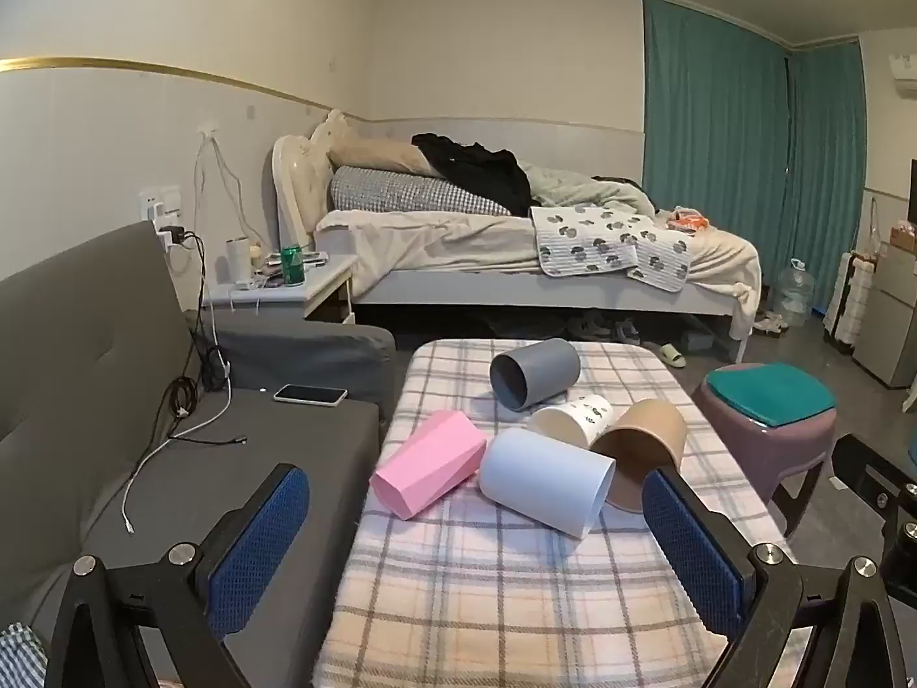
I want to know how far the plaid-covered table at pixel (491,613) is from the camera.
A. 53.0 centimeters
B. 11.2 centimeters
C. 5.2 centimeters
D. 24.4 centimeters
D.
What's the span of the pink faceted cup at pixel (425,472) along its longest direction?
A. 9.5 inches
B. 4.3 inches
B.
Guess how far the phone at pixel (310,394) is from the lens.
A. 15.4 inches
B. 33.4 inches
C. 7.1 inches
B.
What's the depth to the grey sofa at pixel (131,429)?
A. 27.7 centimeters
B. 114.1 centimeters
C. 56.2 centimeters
C.
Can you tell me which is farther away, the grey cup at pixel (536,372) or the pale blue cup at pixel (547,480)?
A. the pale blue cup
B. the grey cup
B.
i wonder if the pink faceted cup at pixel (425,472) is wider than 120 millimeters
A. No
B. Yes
A.
